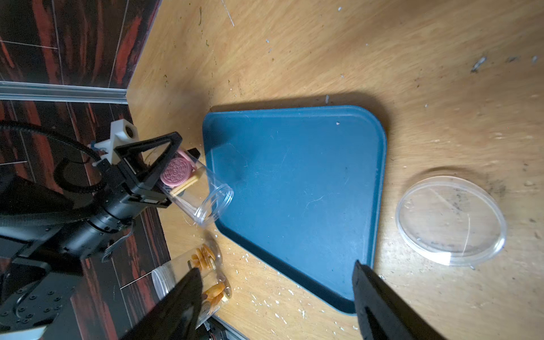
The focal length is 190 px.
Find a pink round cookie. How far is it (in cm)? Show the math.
Pixel: (176, 174)
Edges: (167, 166), (187, 179)
Size in pixels = √((187 - 167)² + (179 - 166)²) = 24 px
Physical size ≈ 3.3 cm
Distance = focal length × physical size / size in pixels = 190 × 3.3 / 24 = 26.1 cm
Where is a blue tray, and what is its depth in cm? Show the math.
Pixel: (299, 161)
Edges: (293, 109), (302, 285)
Size in pixels = √((302 - 293)² + (285 - 109)²) = 176 px
Physical size ≈ 22.0 cm
Distance = focal length × physical size / size in pixels = 190 × 22.0 / 176 = 23.8 cm
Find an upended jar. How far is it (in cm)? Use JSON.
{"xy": [203, 257], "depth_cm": 41.8}
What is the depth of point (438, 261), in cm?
16.1
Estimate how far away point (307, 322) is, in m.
0.285
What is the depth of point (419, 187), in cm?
15.9
